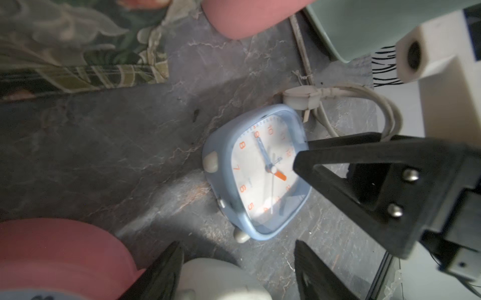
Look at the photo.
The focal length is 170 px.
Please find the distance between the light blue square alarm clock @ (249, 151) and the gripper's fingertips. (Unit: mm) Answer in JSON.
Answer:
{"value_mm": 61}
